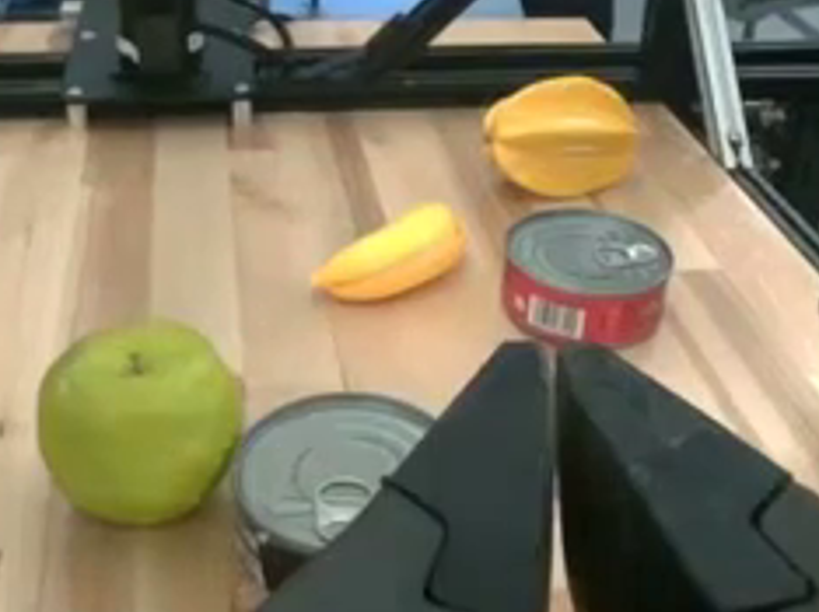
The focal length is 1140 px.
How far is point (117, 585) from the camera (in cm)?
40.5
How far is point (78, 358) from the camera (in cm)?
41.8
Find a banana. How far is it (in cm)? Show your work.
Pixel: (407, 253)
Edge pixels: (328, 292), (460, 226)
Apparent size = sqrt((460 - 328)^2 + (292 - 226)^2) = 148 px
True size ≈ 7.8 cm
Depth = focal length * true size / apparent size = 1140 * 7.8 / 148 = 60.1 cm
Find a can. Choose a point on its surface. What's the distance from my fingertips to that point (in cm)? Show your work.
Where the fingertips would meet: pixel (564, 391), depth ≈ 11.0 cm
Can: pixel (586, 257), depth ≈ 56.5 cm
Ahead = object depth - fingertip depth = 56.5 - 11.0 = 45.5 cm
Right of the fingertips ≈ 5.3 cm
Down from the fingertips ≈ 1.3 cm
Distance = sqrt(ahead^2 + right^2 + down^2) = sqrt(45.5^2 + 5.3^2 + 1.3^2) = 45.8 cm
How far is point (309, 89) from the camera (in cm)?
78.4
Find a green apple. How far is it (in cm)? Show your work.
Pixel: (145, 389)
Edge pixels: (40, 423), (243, 423)
Apparent size = 243 - 40 = 203 px
True size ≈ 7.2 cm
Depth = focal length * true size / apparent size = 1140 * 7.2 / 203 = 40.4 cm
